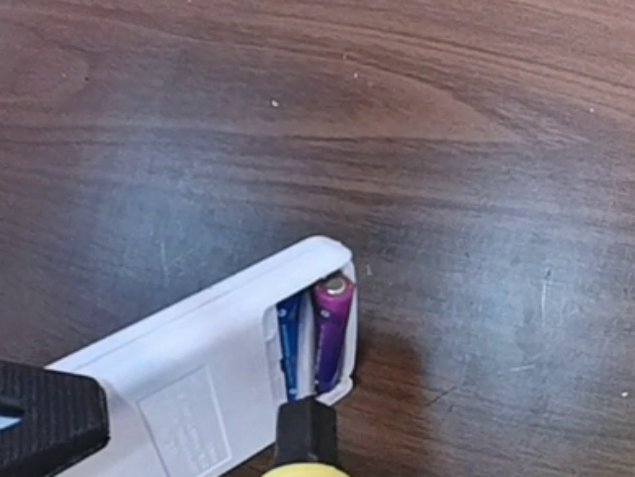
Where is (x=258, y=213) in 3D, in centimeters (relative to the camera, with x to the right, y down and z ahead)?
(-2.0, -0.9, 19.2)

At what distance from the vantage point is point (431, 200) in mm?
179

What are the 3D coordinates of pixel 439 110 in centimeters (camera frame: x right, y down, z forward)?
(4.2, -4.4, 18.4)

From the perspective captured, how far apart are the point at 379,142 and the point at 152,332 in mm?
105

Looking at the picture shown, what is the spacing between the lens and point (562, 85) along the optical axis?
0.176 meters

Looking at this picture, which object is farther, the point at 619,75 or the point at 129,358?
the point at 619,75

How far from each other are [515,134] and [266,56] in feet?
0.317

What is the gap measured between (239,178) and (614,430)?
15.4 centimetres

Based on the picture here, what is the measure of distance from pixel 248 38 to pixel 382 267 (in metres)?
0.104

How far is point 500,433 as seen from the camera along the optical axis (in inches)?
6.27

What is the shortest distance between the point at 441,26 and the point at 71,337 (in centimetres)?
18.4

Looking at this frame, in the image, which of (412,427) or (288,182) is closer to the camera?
(412,427)

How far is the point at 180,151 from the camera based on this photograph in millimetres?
204

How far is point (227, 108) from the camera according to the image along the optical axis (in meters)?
0.203

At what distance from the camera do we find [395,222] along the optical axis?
18.0cm

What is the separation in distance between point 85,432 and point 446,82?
0.157m

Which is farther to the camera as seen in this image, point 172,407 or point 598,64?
point 598,64

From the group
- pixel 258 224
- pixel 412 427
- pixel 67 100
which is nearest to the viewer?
pixel 412 427

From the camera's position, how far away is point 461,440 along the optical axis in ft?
0.531

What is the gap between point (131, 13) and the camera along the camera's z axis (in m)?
0.226

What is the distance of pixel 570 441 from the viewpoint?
154 millimetres

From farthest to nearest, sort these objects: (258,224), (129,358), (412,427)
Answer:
1. (258,224)
2. (412,427)
3. (129,358)

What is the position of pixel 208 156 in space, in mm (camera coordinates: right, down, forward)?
(-40, -30, 201)
